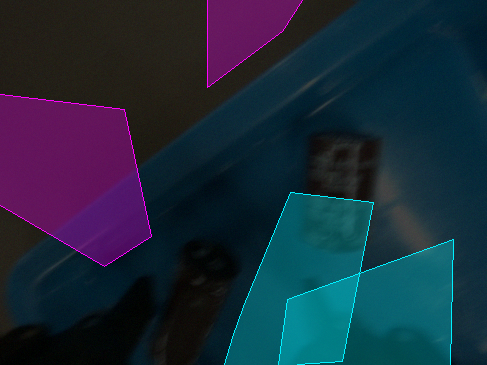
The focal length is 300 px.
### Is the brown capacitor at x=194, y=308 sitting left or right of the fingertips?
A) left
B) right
A

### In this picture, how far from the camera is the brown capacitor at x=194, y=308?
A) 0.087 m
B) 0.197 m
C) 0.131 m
C

